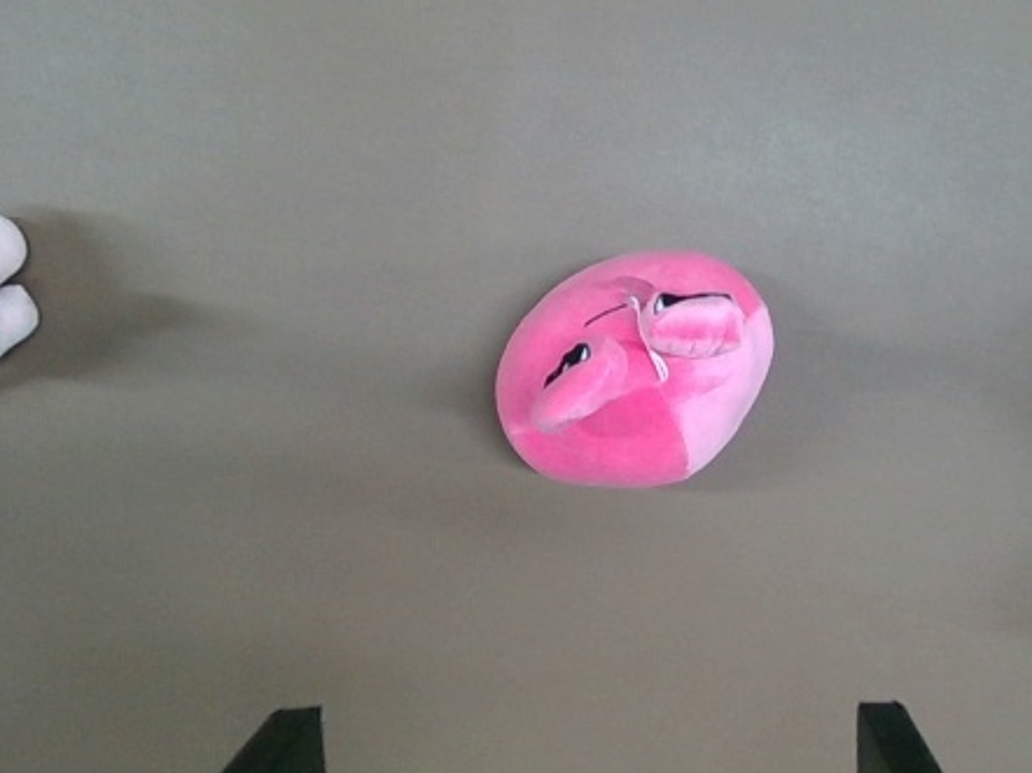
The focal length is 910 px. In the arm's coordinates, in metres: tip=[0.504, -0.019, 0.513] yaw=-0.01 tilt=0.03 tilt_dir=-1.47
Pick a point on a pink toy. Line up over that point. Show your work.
Pink toy: pixel (633, 372)
Where the gripper would land: (626, 400)
Gap right in the picture ≈ 0.005 m
Gap up in the picture ≈ 0.017 m
Picture right, in the arm's axes = (cos(yaw), sin(yaw)) = (cos(-0.01), sin(-0.01)) = (1.000, -0.010)
Picture up, in the arm's axes = (-sin(yaw), cos(yaw)) = (0.010, 1.000)
Move = gap right * picture right + gap up * picture up = 0.005 * (1.000, -0.010) + 0.017 * (0.010, 1.000) = (0.005, 0.017) m
Goal = tip + move = (0.504, -0.019) + (0.005, 0.017) = (0.509, -0.002) m
Distance to move = sqrt(0.005^2 + 0.017^2) = 0.018 m
Lined up to begin with (within 0.02 m)? 0.018 < 0.02, so yes
